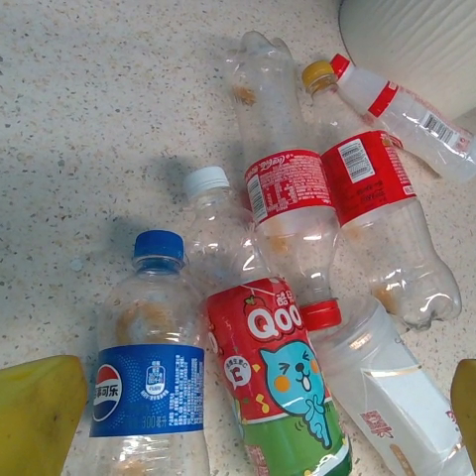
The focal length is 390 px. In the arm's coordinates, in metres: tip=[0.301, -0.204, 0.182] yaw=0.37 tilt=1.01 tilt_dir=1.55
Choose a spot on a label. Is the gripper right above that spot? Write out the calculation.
Label: at (148, 391)
Spot straight below the gripper: (146, 395)
Error right in the image ≈ 0.001 m
Error up in the image ≈ 0.002 m
Image right, in the arm's axes = (cos(yaw), sin(yaw)) = (cos(0.37), sin(0.37)) = (0.932, 0.362)
Image up, in the arm's axes = (-sin(yaw), cos(yaw)) = (-0.362, 0.932)
Move = error right · image right + error up · image up = 0.001 · (0.932, 0.362) + 0.002 · (-0.362, 0.932) = (0.000, 0.002) m
Goal = tip + move = (0.301, -0.204) + (0.000, 0.002) = (0.301, -0.202) m
Length of the move = √(0.000² + 0.002²) = 0.002 m
Lined up (within 0.02 m)? 0.002 < 0.02, so yes
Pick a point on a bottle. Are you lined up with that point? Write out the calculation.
Bottle: at (146, 428)
Spot straight below the gripper: (146, 395)
Error right in the image ≈ 0.002 m
Error up in the image ≈ -0.015 m
Image right, in the arm's axes = (cos(yaw), sin(yaw)) = (cos(0.37), sin(0.37)) = (0.932, 0.362)
Image up, in the arm's axes = (-sin(yaw), cos(yaw)) = (-0.362, 0.932)
Move = error right · image right + error up · image up = 0.002 · (0.932, 0.362) + (-0.015) · (-0.362, 0.932) = (0.007, -0.013) m
Goal = tip + move = (0.301, -0.204) + (0.007, -0.013) = (0.308, -0.217) m
Length of the move = √(0.007² + (-0.013)²) = 0.015 m
Lined up (within 0.02 m)? 0.015 < 0.02, so yes
